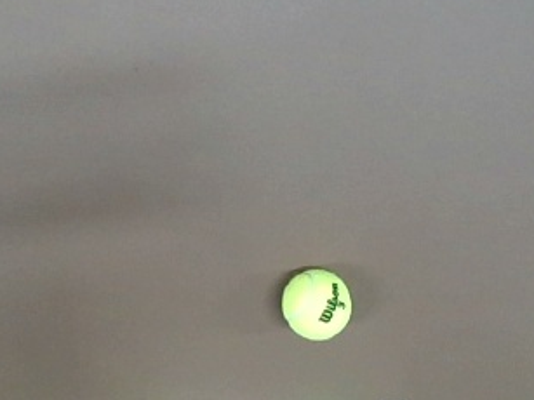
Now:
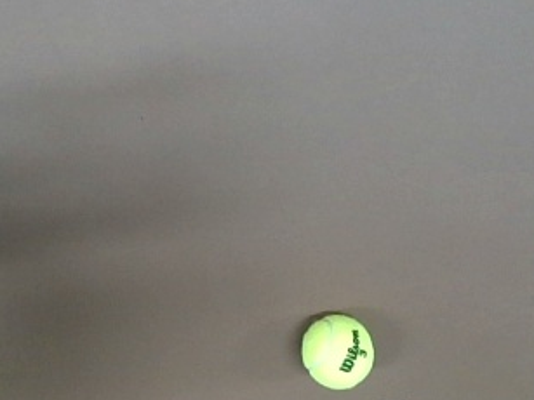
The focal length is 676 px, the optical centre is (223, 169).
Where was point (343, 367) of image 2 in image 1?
[322, 318]
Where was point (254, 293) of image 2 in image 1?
[238, 246]
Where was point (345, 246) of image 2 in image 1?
[328, 202]
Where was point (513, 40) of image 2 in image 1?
[497, 8]
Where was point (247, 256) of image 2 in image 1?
[233, 209]
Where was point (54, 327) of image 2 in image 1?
[40, 275]
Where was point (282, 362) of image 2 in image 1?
[262, 314]
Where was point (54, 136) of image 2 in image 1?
[48, 83]
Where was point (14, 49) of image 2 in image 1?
out of view
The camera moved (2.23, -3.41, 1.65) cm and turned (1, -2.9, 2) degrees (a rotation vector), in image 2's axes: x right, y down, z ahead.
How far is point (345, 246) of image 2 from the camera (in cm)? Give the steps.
Same point in image 1: (328, 202)
Lens distortion: small
With the camera's turn undone = (328, 202) rotated by (-1, 2.9, -2) degrees = (365, 210)
Shift in y = 210 - 246 = -36 px
Pixels from centre = 210 - 169 = 41 px
Depth = (focal length * move down - pixels from centre * move ahead) / shift = (676 * (-3.41) - 41 * 1.65) / (-36) = (-2305.16 - 67.65) / (-36) = -2372.81 / (-36) = 65.9 cm
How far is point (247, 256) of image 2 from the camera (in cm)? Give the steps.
Same point in image 1: (233, 209)
Lens distortion: small
With the camera's turn undone = (233, 209) rotated by (-1, 2.9, -2) degrees = (269, 220)
Shift in y = 220 - 256 = -36 px
Pixels from centre = 220 - 169 = 51 px
Depth = (focal length * move down - pixels from centre * move ahead) / shift = (676 * (-3.41) - 51 * 1.65) / (-36) = (-2305.16 - 84.15) / (-36) = -2389.31 / (-36) = 66.4 cm
